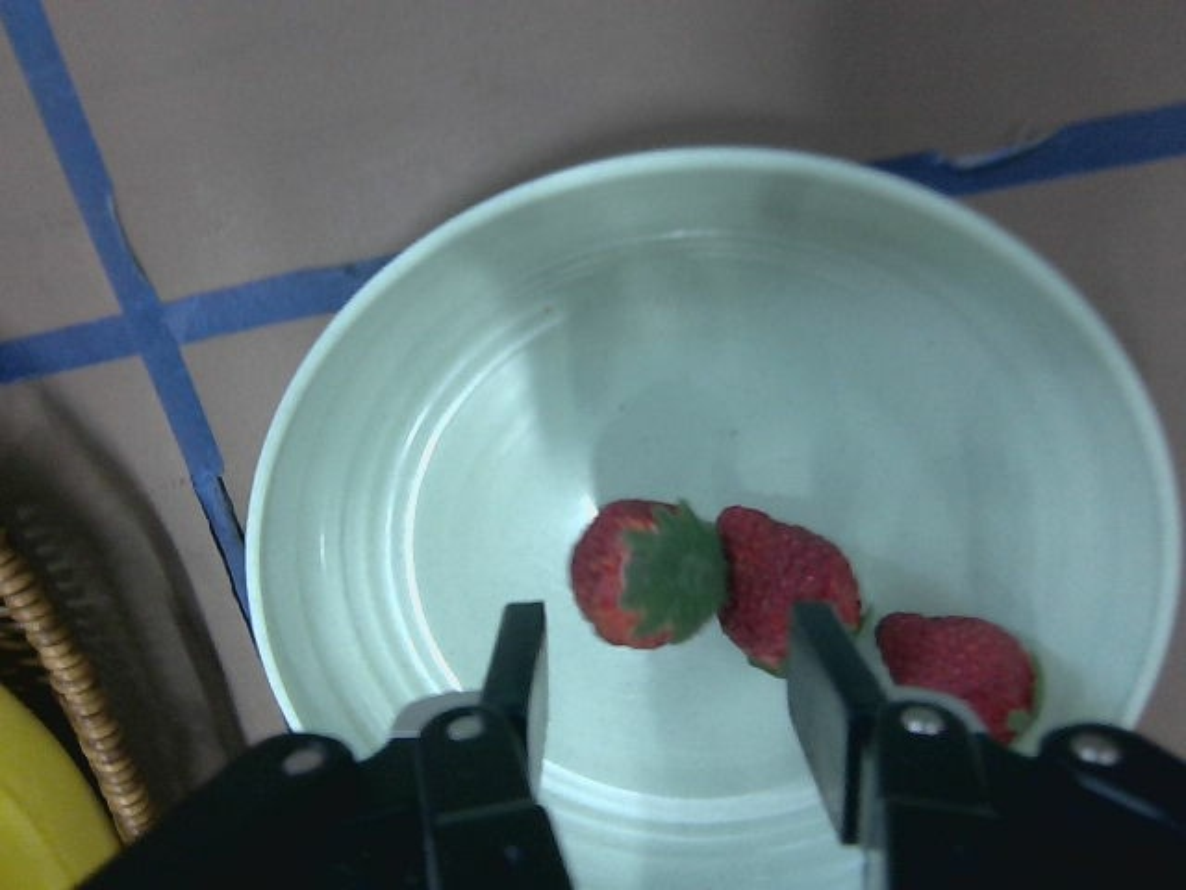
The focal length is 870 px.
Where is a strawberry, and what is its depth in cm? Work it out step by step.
Position in the image: (649, 564)
Edges: (571, 573), (723, 573)
Size in the image = 723 - 571 = 152 px
Real size ≈ 3.3 cm
Depth = focal length · real size / size in the image = 870 · 3.3 / 152 = 18.9 cm
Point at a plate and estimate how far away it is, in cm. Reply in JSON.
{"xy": [792, 334], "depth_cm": 17.8}
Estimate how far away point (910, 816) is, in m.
0.085
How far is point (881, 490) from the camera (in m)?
0.193
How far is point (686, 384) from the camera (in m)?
0.187
